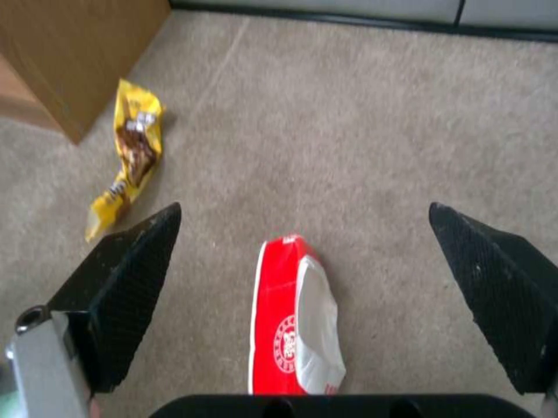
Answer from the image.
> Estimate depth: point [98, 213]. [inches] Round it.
14 inches.
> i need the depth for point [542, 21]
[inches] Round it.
16 inches.
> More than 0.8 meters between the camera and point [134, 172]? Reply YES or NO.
NO.
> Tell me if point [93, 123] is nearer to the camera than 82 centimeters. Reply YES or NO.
YES.
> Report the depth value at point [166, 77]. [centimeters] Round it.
50 centimeters.
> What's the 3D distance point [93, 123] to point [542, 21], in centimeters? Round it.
71 centimeters.
